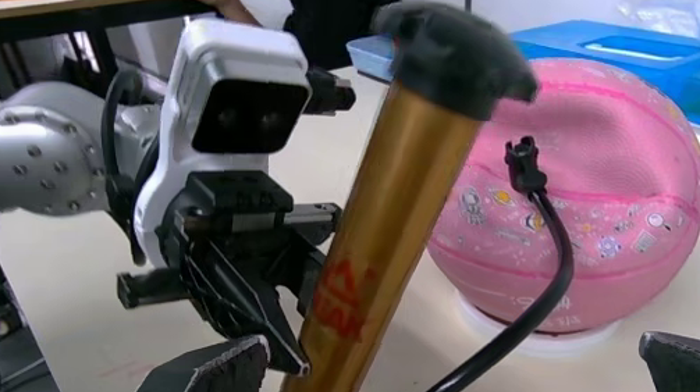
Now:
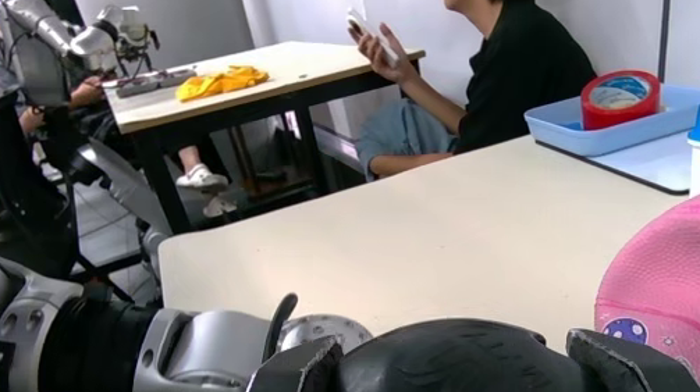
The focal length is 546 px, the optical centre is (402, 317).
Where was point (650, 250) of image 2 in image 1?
hidden
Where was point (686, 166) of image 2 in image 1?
hidden
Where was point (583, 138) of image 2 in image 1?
hidden
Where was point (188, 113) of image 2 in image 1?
out of view
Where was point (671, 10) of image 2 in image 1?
out of view
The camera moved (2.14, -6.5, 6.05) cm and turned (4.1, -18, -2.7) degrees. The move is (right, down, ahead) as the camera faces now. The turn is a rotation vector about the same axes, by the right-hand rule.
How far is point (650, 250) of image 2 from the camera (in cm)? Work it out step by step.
Same point in image 1: hidden, so can't triangulate
Estimated depth ≈ 25.5 cm
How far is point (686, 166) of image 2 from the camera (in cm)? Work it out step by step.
Same point in image 1: hidden, so can't triangulate
Estimated depth ≈ 63.0 cm
